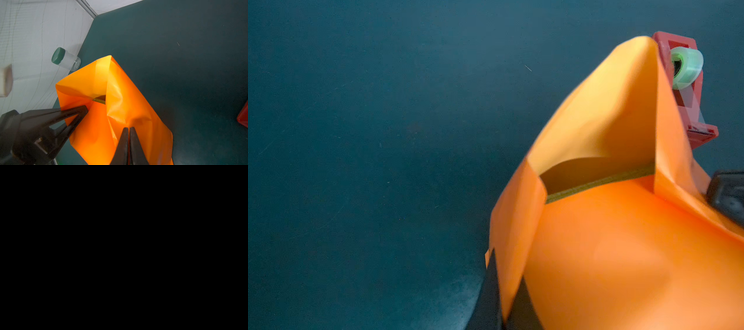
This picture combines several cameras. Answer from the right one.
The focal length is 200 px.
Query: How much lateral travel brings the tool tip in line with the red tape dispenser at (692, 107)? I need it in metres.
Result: 0.237 m to the right
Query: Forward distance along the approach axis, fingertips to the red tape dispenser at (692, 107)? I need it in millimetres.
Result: 170 mm
